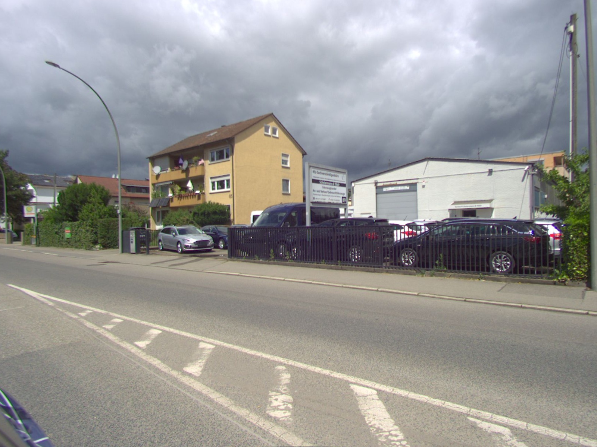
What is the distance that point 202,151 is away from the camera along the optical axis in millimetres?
38012

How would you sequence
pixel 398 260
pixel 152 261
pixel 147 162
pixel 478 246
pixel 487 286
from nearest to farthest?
pixel 487 286 < pixel 478 246 < pixel 398 260 < pixel 152 261 < pixel 147 162

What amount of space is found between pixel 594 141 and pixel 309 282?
284 inches

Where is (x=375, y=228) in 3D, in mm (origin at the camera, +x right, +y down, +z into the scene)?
(2403, 158, 11528)

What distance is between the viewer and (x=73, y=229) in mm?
26841

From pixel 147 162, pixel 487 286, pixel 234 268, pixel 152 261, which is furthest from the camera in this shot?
pixel 147 162

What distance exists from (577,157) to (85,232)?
26.9 meters

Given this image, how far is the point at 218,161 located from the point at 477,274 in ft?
96.1

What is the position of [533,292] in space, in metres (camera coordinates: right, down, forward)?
(4.92, 1.41, 7.70)

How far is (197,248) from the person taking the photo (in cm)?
2015

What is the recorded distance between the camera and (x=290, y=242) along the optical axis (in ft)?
44.8

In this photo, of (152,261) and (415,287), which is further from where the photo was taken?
(152,261)

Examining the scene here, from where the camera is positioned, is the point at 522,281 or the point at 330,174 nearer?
the point at 522,281

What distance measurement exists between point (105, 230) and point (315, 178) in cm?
1789

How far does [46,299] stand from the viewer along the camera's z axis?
7.96 meters

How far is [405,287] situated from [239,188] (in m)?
26.7

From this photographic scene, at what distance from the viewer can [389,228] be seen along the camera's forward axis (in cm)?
1118

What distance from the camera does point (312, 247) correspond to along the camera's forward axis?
43.4 feet

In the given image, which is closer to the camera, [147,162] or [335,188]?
[335,188]

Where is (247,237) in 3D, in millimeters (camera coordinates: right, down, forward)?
(-2065, 572, 15225)

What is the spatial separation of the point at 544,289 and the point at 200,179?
35.3 meters

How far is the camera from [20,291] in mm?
9063

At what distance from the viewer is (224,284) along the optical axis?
1016 centimetres
